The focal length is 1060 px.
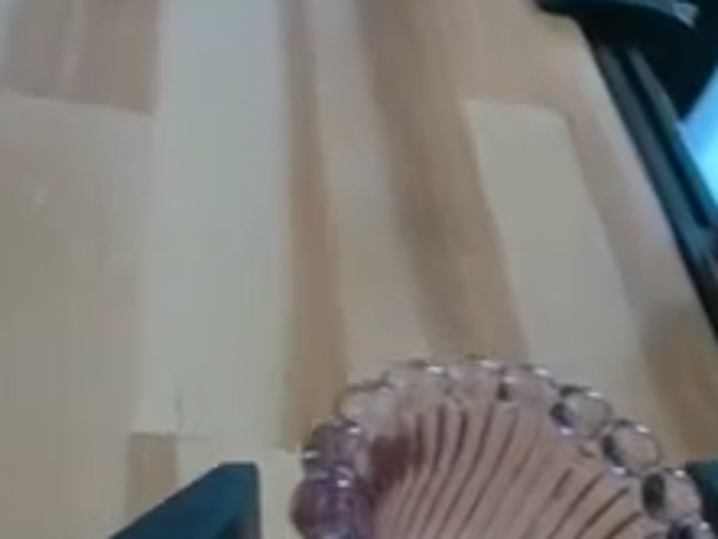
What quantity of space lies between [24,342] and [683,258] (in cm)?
18.5

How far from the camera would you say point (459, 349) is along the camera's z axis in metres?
0.25

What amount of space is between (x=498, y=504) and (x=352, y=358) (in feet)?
0.44

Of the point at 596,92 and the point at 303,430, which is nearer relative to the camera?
the point at 303,430

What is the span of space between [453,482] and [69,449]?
0.12 m

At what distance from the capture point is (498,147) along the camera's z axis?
321 millimetres

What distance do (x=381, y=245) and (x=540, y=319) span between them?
0.04m

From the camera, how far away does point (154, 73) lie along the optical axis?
0.30m

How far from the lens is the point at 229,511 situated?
9.2cm

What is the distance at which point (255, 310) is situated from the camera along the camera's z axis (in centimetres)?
24.1

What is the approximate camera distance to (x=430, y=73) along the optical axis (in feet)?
1.13

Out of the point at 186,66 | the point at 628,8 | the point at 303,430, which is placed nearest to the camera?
the point at 303,430

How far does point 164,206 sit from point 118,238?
0.058 feet

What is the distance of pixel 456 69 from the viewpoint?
1.148 feet

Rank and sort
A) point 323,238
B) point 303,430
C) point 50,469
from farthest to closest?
point 323,238 > point 303,430 > point 50,469

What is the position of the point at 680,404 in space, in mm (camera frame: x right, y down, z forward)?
(79, 33, 255)

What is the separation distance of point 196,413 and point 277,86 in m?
0.13

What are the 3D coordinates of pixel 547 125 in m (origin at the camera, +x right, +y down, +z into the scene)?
(0.060, -0.046, 0.339)

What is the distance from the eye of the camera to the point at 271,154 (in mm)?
287

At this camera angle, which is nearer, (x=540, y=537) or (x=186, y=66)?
(x=540, y=537)

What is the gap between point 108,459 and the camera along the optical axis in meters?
0.20

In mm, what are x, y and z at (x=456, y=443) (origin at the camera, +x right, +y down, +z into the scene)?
(10, 17, 103)

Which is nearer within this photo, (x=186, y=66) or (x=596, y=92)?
(x=186, y=66)
